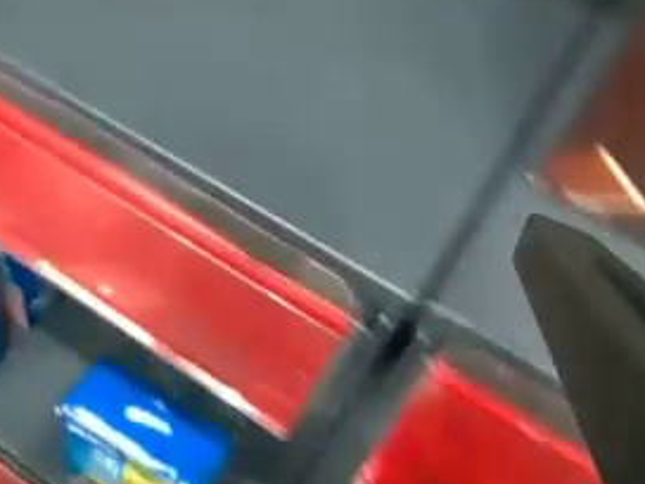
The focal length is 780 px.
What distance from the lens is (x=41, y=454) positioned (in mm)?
499

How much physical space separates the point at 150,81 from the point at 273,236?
0.055 m

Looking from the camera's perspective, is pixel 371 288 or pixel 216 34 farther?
pixel 216 34

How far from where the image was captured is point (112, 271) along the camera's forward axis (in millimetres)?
189

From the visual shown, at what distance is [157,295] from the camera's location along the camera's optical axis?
186mm

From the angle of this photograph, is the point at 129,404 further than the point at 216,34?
Yes

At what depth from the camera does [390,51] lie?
0.218 meters

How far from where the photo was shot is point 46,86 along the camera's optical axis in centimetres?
18.8

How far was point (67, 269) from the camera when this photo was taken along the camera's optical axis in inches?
7.65

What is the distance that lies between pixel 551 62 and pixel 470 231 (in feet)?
0.214

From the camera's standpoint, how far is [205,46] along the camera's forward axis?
206 millimetres

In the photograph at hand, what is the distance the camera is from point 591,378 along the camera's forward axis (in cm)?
10.7

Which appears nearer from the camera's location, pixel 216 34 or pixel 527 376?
pixel 527 376

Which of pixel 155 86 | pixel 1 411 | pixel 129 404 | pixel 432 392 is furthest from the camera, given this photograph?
pixel 1 411

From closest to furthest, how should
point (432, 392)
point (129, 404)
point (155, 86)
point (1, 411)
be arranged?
point (432, 392) < point (155, 86) < point (129, 404) < point (1, 411)

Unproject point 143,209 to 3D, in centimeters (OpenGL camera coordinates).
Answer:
(-4.3, 0.8, -17.9)

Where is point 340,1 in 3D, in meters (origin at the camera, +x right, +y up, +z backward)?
(0.004, 0.068, -0.225)

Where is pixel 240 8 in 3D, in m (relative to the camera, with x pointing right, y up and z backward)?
(-0.024, 0.065, -0.216)

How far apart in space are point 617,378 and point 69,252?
0.447 feet

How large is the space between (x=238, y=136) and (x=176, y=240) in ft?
0.104

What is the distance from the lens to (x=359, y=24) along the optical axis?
22.1cm

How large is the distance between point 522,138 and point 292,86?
0.194 feet

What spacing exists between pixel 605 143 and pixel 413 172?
0.041 m
